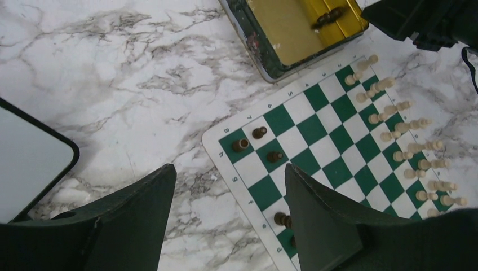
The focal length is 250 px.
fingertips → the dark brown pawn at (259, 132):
18.0 centimeters
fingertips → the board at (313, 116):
25.3 centimeters
